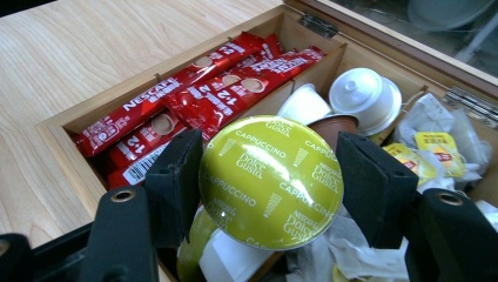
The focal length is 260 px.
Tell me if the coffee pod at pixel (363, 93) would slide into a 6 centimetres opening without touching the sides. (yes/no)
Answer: yes
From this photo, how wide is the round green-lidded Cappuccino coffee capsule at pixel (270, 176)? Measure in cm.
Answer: Probably around 5 centimetres.
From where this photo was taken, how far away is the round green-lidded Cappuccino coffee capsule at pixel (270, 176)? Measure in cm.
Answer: It's about 8 centimetres away.
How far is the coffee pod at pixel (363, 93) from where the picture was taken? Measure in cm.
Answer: Maybe 18 centimetres.
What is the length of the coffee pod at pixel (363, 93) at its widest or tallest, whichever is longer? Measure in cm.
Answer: 5 centimetres end to end.
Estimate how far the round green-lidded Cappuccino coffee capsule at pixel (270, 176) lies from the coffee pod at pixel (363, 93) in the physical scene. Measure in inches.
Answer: That's roughly 5 inches.
